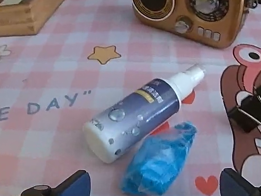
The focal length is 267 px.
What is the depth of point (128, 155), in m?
0.192
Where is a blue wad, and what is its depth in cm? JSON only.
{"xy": [157, 166], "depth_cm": 15.4}
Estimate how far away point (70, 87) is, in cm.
24.1
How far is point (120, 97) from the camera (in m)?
0.234
